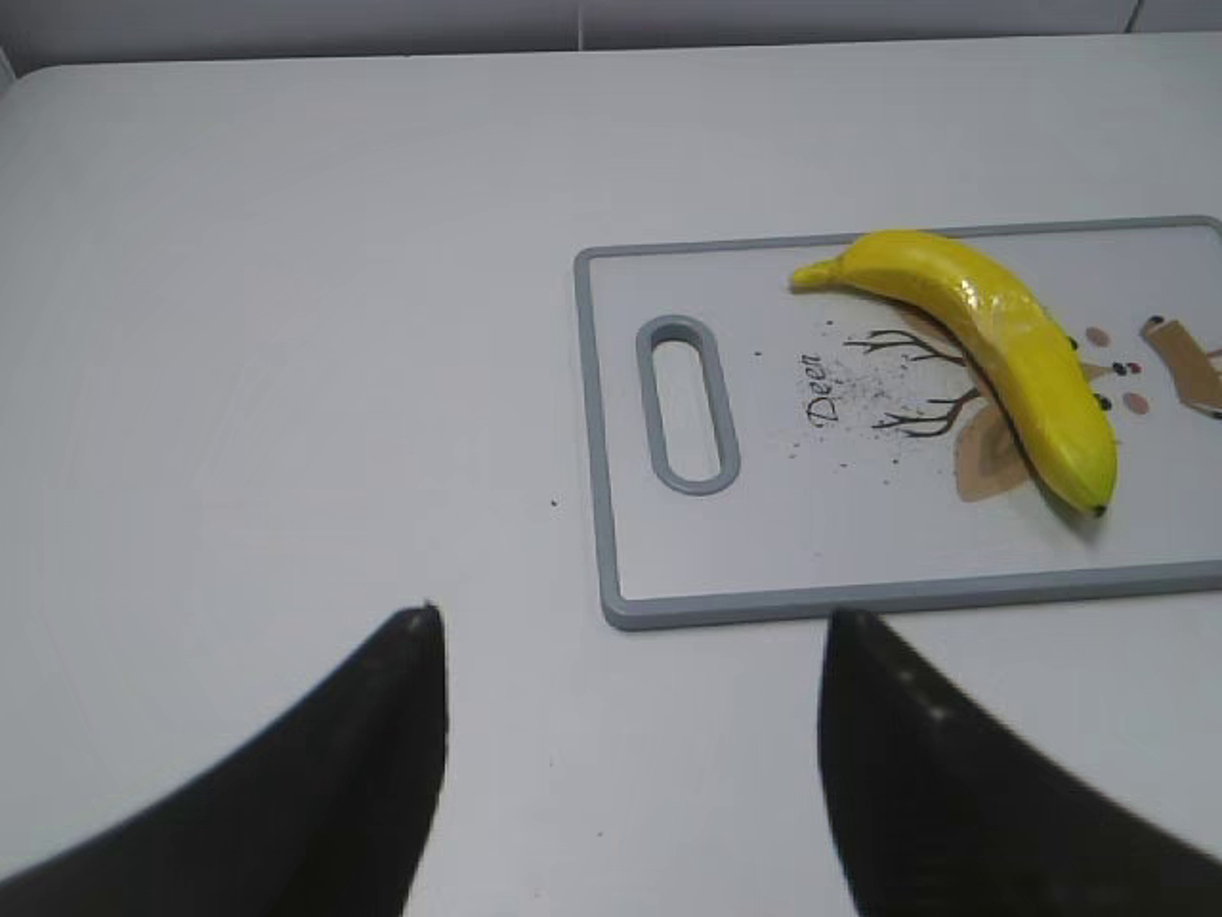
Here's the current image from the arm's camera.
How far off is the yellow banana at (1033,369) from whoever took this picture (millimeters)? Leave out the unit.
412
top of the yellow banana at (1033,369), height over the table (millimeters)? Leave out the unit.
37
